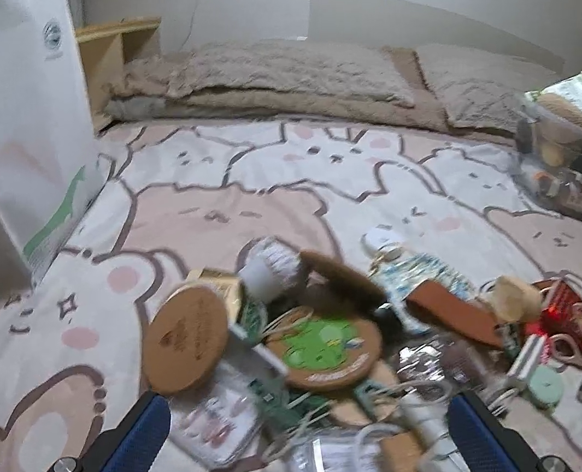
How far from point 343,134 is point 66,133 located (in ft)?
1.86

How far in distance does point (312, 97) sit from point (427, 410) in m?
0.81

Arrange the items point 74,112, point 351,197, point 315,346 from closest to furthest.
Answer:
1. point 315,346
2. point 74,112
3. point 351,197

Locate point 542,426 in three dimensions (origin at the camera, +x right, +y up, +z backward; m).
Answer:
(0.240, -0.167, -0.211)

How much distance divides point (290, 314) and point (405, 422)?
143 mm

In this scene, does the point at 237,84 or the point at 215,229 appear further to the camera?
the point at 237,84

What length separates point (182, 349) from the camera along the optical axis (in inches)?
9.81

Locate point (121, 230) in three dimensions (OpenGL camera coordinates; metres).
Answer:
(-0.236, 0.016, -0.429)

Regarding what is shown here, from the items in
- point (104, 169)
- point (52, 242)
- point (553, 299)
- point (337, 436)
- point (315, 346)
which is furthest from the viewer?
point (104, 169)

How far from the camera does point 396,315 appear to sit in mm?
280

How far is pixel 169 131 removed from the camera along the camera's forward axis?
740 mm

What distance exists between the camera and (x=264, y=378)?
0.24 m

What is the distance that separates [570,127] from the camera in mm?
454

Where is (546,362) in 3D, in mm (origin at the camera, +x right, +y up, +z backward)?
(279, -124, -268)

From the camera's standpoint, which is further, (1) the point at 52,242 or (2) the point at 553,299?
(1) the point at 52,242

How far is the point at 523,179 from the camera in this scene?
2.059 feet

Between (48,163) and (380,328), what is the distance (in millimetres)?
428

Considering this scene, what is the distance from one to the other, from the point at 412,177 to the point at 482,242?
19.7 centimetres

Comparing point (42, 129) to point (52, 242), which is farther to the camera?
point (52, 242)

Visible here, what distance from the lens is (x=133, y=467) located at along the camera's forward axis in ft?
0.23

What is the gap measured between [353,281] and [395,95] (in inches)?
29.52

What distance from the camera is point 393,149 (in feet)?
2.29

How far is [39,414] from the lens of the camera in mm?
203
